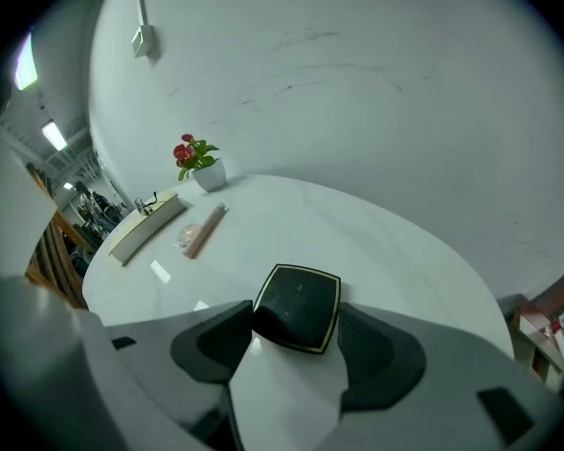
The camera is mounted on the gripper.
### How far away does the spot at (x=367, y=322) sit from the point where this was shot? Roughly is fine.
65mm

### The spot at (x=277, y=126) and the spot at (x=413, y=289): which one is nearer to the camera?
the spot at (x=413, y=289)

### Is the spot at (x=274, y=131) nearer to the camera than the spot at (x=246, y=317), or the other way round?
the spot at (x=246, y=317)

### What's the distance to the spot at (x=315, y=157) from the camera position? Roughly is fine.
282mm

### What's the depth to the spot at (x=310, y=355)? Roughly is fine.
89mm

